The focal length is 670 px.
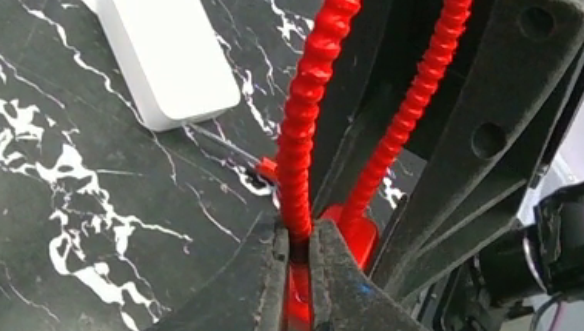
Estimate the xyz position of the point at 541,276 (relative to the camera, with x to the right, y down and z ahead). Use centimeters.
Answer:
(21.7, 9.6, 57.3)

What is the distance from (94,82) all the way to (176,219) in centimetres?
9.8

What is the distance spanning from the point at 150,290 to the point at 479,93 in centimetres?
27.4

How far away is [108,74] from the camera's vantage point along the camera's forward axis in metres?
0.418

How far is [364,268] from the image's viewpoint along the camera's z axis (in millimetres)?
187

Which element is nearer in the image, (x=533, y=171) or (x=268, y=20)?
(x=533, y=171)

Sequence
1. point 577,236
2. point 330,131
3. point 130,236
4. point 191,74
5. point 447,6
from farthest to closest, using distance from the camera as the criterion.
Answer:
1. point 577,236
2. point 191,74
3. point 130,236
4. point 330,131
5. point 447,6

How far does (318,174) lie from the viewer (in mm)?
191

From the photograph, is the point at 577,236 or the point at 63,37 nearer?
the point at 63,37

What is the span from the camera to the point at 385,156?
16.7 cm

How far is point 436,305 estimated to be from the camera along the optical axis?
1.853 feet

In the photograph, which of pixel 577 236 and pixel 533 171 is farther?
pixel 577 236

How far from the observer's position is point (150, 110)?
0.417 m

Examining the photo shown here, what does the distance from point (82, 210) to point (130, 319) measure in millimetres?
66

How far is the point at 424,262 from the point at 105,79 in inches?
10.87

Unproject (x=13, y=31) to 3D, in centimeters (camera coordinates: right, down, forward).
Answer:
(-16.0, -7.7, 38.4)

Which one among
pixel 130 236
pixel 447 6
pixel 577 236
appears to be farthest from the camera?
pixel 577 236

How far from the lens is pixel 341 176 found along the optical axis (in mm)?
192

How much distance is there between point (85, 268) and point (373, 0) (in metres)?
0.255

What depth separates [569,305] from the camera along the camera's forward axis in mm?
716

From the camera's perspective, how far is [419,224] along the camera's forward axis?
0.588 feet

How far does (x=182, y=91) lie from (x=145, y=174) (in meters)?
0.058

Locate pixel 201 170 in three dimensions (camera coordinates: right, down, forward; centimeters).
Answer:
(-6.0, 0.3, 44.3)
